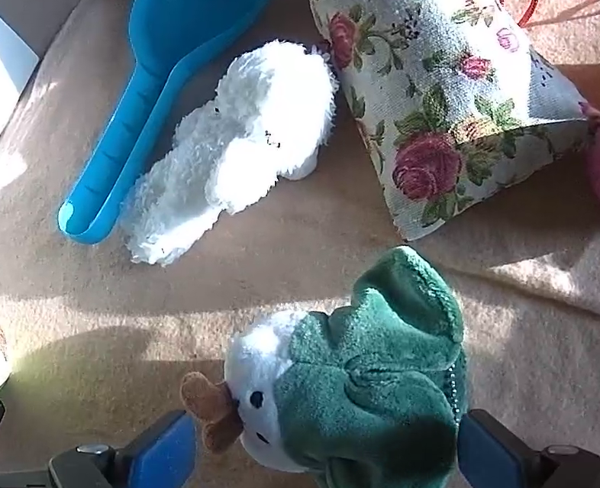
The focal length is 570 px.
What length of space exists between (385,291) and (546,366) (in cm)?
7.2

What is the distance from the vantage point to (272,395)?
0.444ft

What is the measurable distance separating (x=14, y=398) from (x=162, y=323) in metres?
0.08

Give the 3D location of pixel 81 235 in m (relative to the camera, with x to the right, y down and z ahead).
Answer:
(-0.087, -0.004, 0.215)

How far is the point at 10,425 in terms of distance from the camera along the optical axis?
0.22 metres

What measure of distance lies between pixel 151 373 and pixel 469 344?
11.8 cm

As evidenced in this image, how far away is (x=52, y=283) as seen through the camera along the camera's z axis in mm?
238

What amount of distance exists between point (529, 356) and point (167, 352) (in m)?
0.13

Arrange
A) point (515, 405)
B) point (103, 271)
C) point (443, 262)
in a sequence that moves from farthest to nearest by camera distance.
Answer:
point (103, 271) → point (443, 262) → point (515, 405)

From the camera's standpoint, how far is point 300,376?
134 millimetres

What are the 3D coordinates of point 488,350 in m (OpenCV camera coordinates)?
(0.063, 0.035, 0.181)

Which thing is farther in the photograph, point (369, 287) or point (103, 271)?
point (103, 271)

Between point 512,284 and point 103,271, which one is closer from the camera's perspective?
point 512,284

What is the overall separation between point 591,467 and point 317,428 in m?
0.07

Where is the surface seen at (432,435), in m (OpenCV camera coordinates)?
(0.031, 0.044, 0.125)

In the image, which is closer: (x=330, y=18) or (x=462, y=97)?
(x=462, y=97)

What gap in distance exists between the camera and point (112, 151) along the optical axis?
241 mm

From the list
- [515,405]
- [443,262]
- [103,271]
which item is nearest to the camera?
[515,405]

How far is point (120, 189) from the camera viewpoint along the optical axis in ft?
0.74

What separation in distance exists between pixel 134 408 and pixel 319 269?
0.292ft

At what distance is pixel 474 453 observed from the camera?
4.38 inches

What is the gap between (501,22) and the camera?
0.18m

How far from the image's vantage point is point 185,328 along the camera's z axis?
21.3cm
